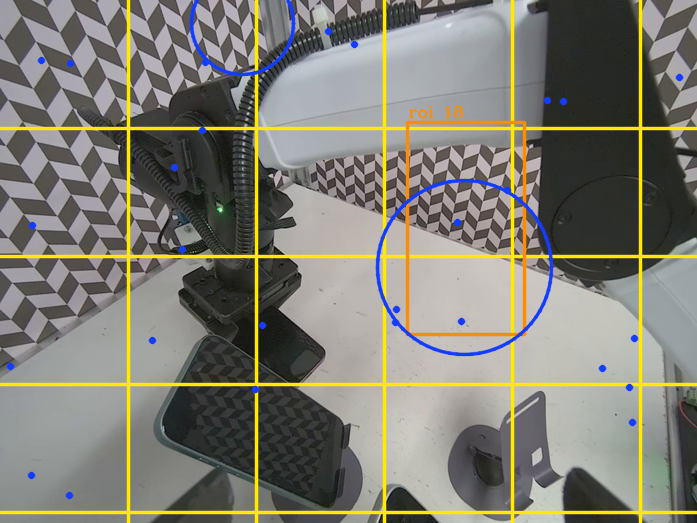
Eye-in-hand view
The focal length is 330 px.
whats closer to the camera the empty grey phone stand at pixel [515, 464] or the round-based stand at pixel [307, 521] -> The empty grey phone stand
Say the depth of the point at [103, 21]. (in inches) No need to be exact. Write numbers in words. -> Eighteen inches
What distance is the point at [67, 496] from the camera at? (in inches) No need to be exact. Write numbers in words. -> Thirteen inches
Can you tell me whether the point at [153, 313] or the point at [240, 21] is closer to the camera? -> The point at [153, 313]
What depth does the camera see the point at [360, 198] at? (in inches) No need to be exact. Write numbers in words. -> Twenty-nine inches
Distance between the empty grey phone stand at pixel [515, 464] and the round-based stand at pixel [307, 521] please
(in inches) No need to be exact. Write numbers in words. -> Eight inches
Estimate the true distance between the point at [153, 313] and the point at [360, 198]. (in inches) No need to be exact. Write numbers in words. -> Seventeen inches
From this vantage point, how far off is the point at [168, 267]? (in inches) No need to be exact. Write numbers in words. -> Twenty-two inches
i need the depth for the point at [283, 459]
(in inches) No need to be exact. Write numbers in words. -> Nine inches
